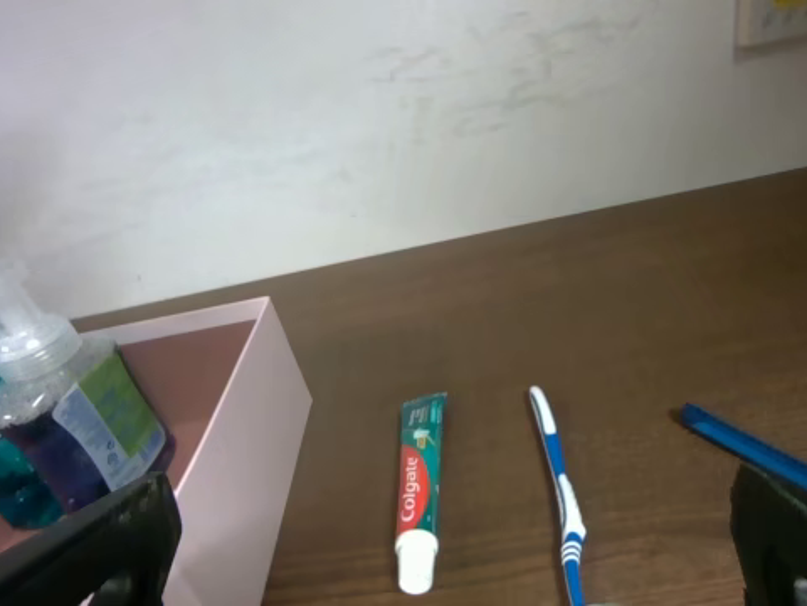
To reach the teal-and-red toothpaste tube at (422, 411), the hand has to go left.
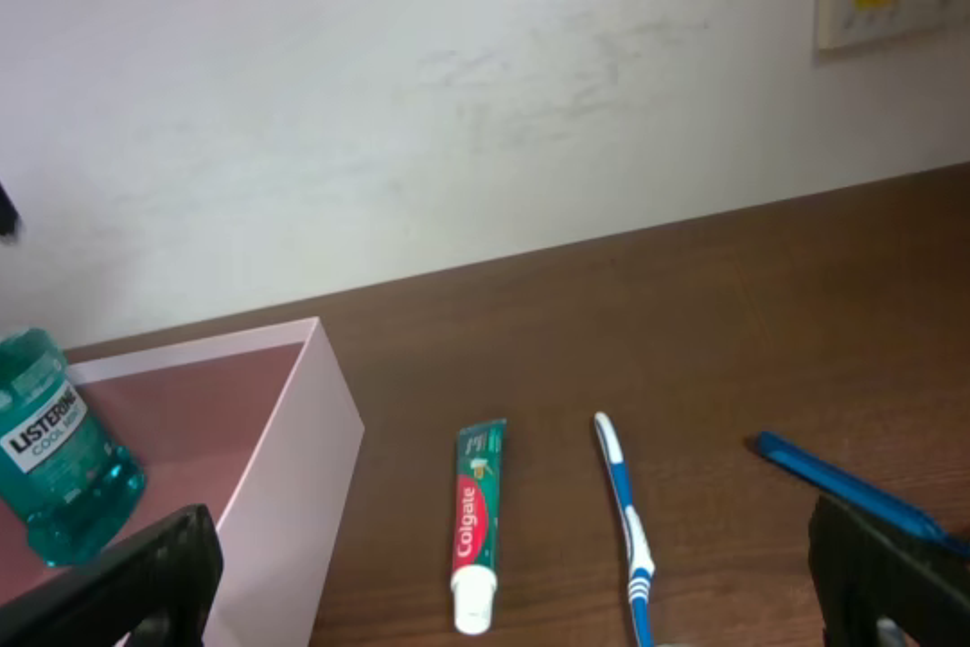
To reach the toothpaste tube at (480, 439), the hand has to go left.
